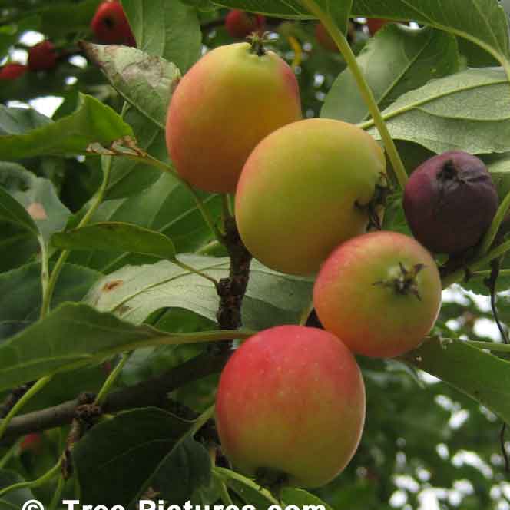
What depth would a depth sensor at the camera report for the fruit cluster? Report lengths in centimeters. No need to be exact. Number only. 28
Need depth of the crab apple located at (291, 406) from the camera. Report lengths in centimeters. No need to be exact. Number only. 26
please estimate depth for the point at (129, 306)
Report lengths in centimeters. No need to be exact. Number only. 32
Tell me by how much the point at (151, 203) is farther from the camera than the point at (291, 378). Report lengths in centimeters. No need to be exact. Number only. 16
